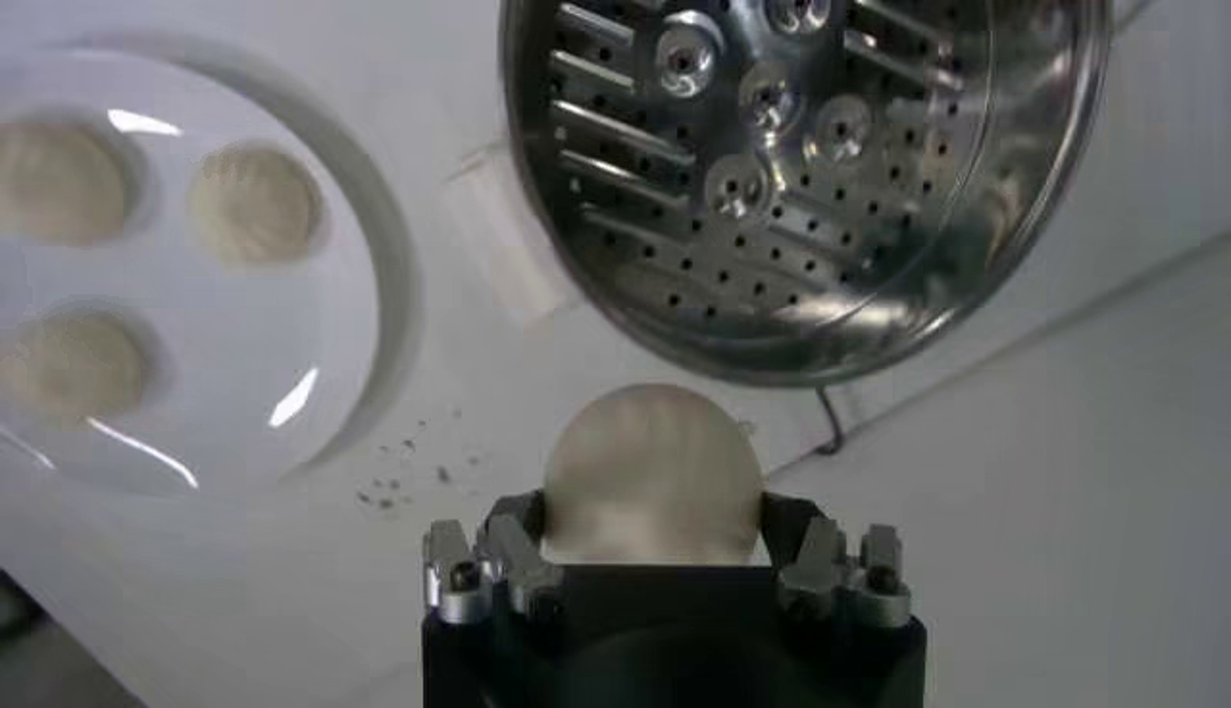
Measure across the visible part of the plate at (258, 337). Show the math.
Actual size ≈ 31.3 cm
Edge pixels: (189, 72), (189, 491)
Size in pixels = 491 − 72 = 419 px
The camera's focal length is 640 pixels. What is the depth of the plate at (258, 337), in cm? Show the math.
Depth = focal length × actual size / size in pixels = 640 × 31.3 / 419 = 47.8 cm
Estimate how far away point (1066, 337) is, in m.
0.602
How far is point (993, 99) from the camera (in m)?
0.357
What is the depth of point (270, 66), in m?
0.439
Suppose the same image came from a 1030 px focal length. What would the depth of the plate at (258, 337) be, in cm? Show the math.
Depth = focal length × actual size / size in pixels = 1030 × 31.3 / 419 = 76.9 cm
